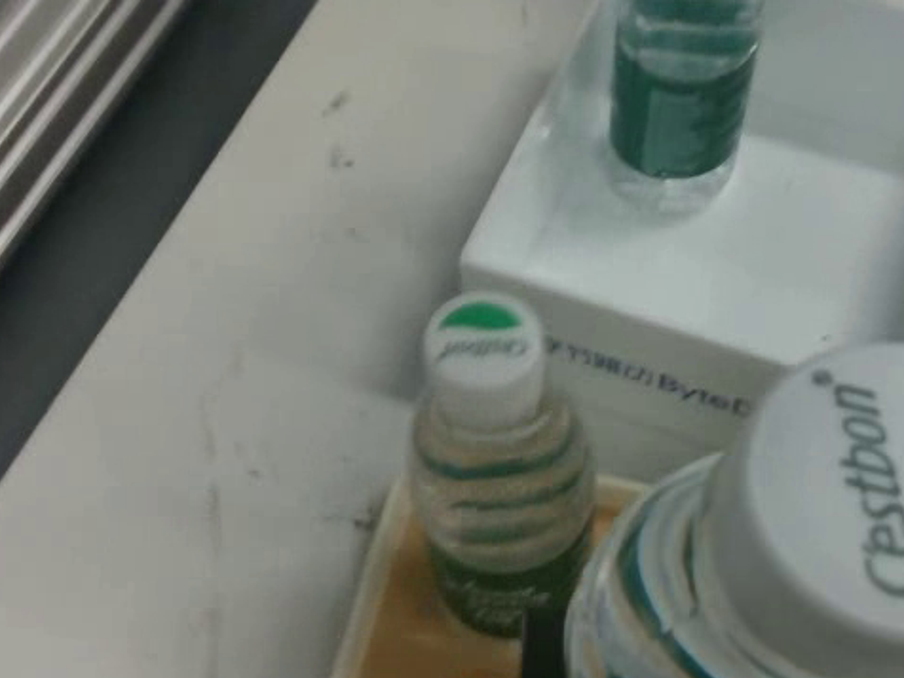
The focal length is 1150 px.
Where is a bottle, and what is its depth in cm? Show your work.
Location: (504, 464)
Endpoints: (411, 465), (591, 465)
Size in the image = 591 - 411 = 180 px
Real size ≈ 5.5 cm
Distance from the camera = focal length × real size / size in the image = 1150 × 5.5 / 180 = 35.1 cm
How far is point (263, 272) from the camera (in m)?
0.545
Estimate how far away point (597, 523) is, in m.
0.477
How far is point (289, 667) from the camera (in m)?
0.458
